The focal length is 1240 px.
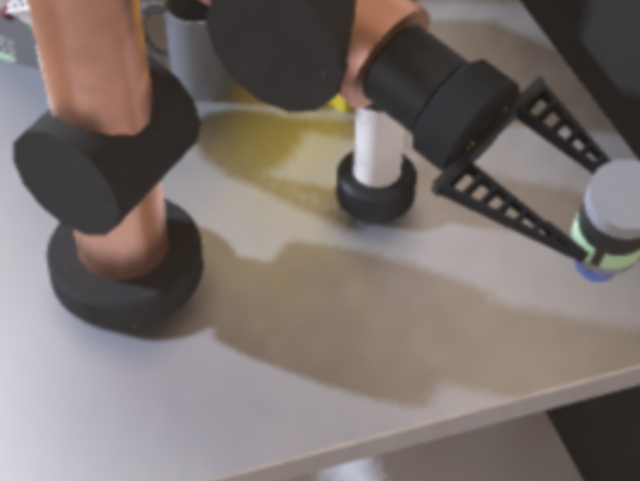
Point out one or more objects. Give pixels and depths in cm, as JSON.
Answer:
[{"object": "mug", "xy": [188, 46], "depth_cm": 124.7}]

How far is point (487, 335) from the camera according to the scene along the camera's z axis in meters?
1.097

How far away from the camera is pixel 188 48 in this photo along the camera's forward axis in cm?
124.9

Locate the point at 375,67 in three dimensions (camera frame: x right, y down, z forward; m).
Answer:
(0.037, -0.114, 0.821)

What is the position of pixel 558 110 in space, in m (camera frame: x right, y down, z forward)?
(0.157, -0.086, 0.828)

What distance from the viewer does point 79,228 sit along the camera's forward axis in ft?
3.344

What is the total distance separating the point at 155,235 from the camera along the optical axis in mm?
1072

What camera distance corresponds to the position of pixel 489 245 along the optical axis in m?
1.169

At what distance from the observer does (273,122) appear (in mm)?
1280

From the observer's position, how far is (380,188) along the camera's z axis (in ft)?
3.831

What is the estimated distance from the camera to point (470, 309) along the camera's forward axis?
1117mm
